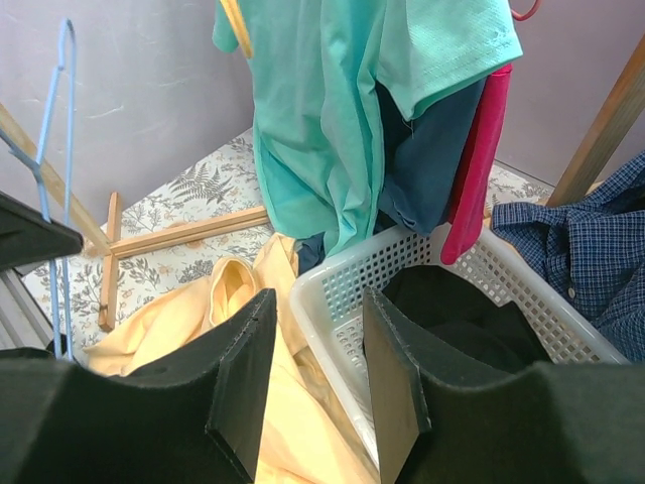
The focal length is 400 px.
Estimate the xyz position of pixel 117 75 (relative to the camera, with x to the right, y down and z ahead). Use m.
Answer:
(-0.327, -0.273, 0.624)

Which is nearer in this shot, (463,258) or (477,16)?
(477,16)

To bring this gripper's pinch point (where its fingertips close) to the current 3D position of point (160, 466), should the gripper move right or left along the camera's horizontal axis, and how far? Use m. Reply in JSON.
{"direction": "left", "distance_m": 0.021}

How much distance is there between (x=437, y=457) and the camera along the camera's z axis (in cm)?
6.1

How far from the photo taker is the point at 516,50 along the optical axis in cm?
24.3

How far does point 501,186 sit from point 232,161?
0.497m

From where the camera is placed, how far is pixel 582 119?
1.933ft

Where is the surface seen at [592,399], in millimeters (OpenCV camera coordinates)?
(22, 13, 32)

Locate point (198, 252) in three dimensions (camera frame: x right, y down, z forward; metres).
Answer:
(-0.201, 0.010, 0.637)

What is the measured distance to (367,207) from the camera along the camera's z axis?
0.462 meters

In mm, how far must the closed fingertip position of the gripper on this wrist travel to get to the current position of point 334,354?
379

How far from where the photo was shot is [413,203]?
1.447ft

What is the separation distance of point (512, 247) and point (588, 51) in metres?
0.284

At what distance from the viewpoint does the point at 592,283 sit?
1.511ft

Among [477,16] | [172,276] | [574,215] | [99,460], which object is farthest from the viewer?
[172,276]

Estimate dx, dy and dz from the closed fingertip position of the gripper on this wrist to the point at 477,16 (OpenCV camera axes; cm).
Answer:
(9.8, -16.2, 9.5)

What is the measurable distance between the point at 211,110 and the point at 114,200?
9.97 inches

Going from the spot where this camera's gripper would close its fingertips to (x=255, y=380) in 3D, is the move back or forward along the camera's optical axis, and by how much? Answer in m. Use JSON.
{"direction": "back", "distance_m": 0.045}

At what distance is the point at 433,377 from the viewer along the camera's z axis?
69 millimetres

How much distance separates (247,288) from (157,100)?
0.414 metres

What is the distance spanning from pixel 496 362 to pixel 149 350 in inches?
16.03

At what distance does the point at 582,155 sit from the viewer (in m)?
0.483

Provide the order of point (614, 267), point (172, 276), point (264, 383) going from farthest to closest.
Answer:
point (172, 276) > point (614, 267) > point (264, 383)

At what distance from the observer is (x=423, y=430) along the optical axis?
0.199 ft

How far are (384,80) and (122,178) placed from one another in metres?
0.555

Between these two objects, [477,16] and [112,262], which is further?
[112,262]

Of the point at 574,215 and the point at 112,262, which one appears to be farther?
the point at 112,262
